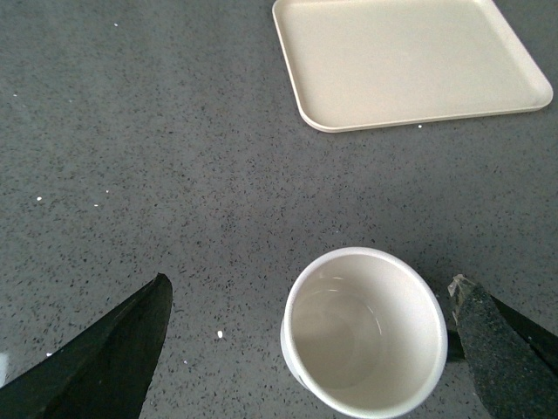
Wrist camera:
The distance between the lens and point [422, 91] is 0.392 m.
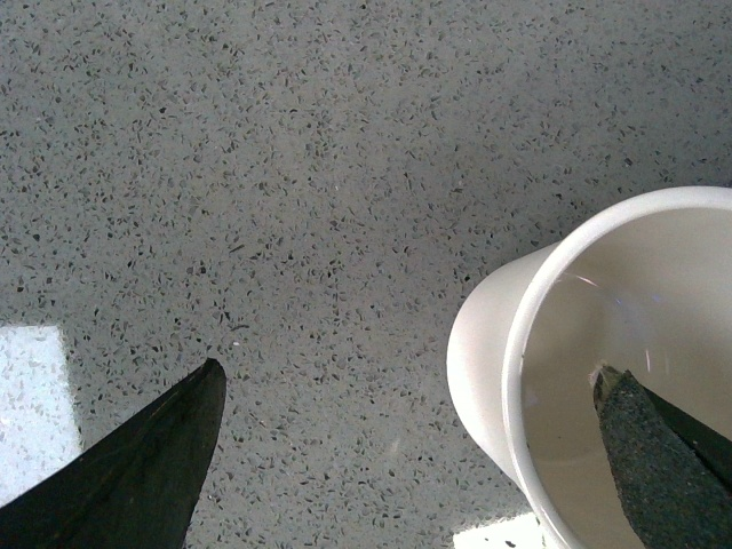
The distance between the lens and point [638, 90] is 0.194 m.
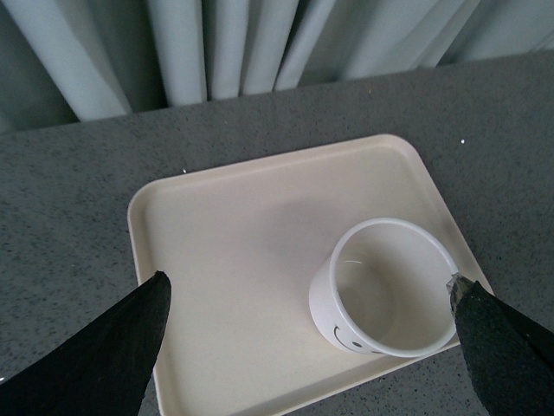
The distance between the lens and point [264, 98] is 0.401 m.
